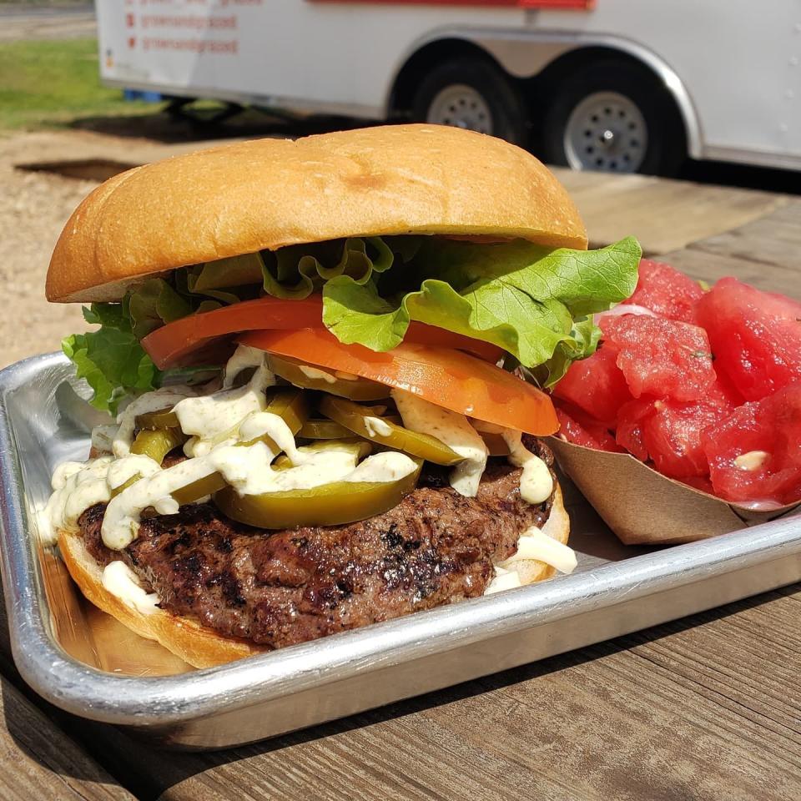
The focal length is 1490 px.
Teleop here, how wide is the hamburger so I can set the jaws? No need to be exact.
~0.12 metres
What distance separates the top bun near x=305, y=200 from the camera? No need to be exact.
~0.32 metres
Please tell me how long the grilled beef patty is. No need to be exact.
~0.09 metres
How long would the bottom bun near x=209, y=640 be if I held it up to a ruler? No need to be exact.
~0.10 metres
